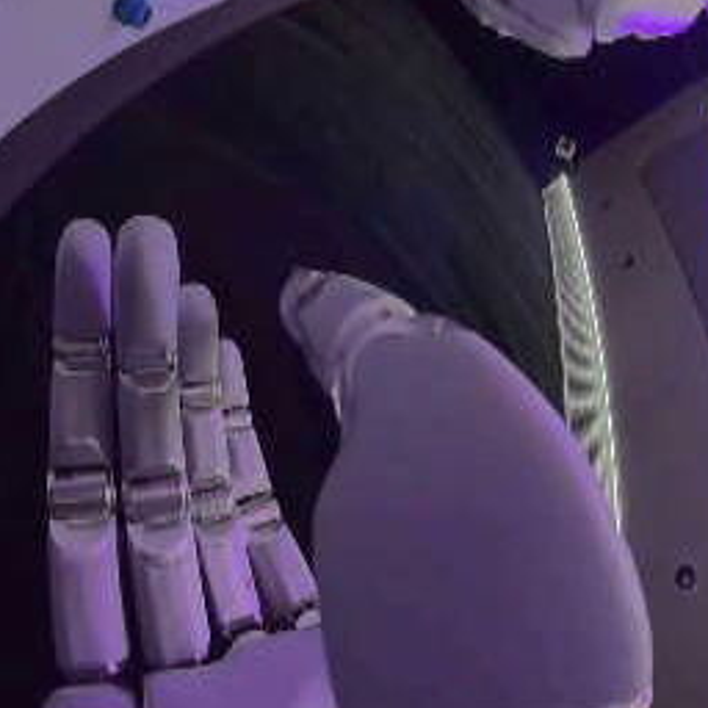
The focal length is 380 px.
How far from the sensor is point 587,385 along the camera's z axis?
1.402 m

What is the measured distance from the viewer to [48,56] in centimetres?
15.2

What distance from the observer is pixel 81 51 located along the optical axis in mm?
179

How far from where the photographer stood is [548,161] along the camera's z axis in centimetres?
251.9

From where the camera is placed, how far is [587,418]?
1308 millimetres

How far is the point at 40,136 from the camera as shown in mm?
195

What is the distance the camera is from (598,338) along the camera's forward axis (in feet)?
5.132

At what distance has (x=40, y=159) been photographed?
209 millimetres

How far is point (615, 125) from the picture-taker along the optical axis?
2.103 m
